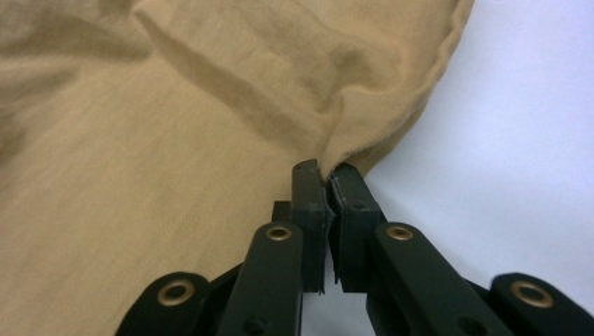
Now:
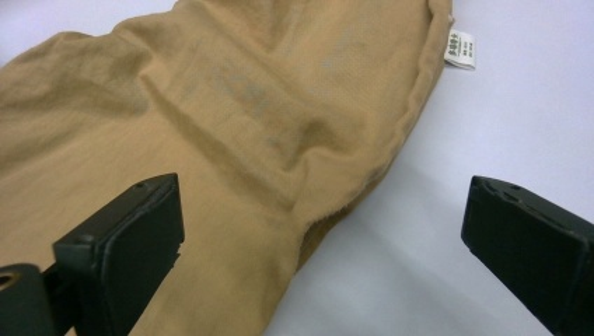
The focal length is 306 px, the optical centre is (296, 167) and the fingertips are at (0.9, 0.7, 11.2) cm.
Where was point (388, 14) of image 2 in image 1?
out of view
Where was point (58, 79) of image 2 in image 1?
[39, 17]
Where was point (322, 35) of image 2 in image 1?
out of view
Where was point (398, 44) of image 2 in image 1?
out of view
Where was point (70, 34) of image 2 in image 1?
out of view
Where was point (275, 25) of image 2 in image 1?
out of view
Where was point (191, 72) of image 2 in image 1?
[197, 2]
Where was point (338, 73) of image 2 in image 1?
[364, 3]
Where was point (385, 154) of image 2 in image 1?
[430, 78]
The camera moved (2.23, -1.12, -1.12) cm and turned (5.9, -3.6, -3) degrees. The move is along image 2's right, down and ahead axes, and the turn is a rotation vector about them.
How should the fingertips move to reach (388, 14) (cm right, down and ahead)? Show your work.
Match in image 1: out of view, so can't triangulate
Depth by eye ≈ 16.6 cm
Right of the camera = (x - centre x) · depth / focal length = (388 - 296) · 16.6 / 306 = 5.0 cm
Down from the camera = (y - centre y) · depth / focal length = (14 - 167) · 16.6 / 306 = -8.3 cm
Offset = (right, down, depth) - fingertips = (5.0, -8.3, 16.6) - (0.9, 0.7, 11.2) = (4.1, -9.0, 5.4) cm
Between the fingers? no
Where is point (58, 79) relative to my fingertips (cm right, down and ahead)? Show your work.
Match in image 1: (39, 17)
Lens distortion: small
Without the rotation = (39, 17) rotated by (-5.9, 3.6, 3) degrees = (87, 49)
Shift in y = 49 - 79 = -30 px
Pixels from centre = 49 - 167 = -118 px
Depth = (focal length · move down - pixels from centre · move ahead) / shift = (306 · (-1.12) - (-118) · (-1.12)) / (-30) = (-342.72 - 132.16) / (-30) = -474.88 / (-30) = 15.8 cm
Right of the camera ≈ -12.5 cm
Down from the camera ≈ -4.6 cm
Offset = (right, down, depth) - fingertips = (-12.5, -4.6, 15.8) - (0.9, 0.7, 11.2) = (-13.4, -5.3, 4.6) cm
Between the fingers? no
